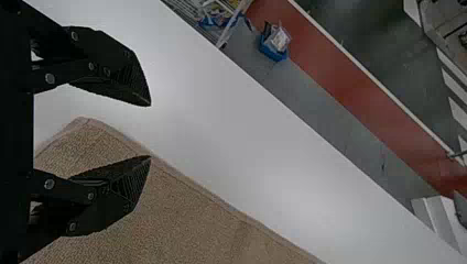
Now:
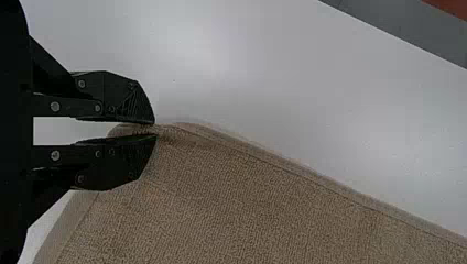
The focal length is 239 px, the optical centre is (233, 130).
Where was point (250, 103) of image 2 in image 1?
[164, 124]
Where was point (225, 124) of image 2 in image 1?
[141, 134]
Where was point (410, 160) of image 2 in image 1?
[266, 185]
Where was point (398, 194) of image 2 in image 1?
[253, 205]
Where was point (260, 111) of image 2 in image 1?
[170, 131]
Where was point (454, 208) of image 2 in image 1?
[286, 220]
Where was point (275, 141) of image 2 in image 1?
[177, 154]
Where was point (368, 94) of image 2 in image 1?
[248, 137]
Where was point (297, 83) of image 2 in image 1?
[202, 118]
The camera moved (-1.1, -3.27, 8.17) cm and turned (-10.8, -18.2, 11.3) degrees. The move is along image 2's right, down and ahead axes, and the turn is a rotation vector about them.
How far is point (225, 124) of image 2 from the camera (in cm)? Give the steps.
Match in image 1: (141, 134)
Lens distortion: small
Without the rotation = (141, 134) rotated by (10.8, 18.2, -11.3) degrees = (218, 99)
Parallax in y = 99 - 124 = -25 px
Pixels from centre = 99 - 130 = -31 px
Depth = (focal length * move down - pixels from centre * move ahead) / parallax = (239 * (-3.27) - (-31) * 8.17) / (-25) = (-781.53 - (-253.27)) / (-25) = -528.26 / (-25) = 21.1 cm
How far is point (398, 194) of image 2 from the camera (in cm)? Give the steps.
Match in image 1: (253, 205)
Lens distortion: small
Without the rotation = (253, 205) rotated by (10.8, 18.2, -11.3) degrees = (343, 149)
Parallax in x = 343 - 398 = -55 px
Pixels from centre = 343 - 233 = 110 px
Depth = (focal length * move right - pixels from centre * move ahead) / parallax = (239 * (-1.1) - 110 * 8.17) / (-55) = (-262.9 - 898.7) / (-55) = -1161.6 / (-55) = 21.1 cm
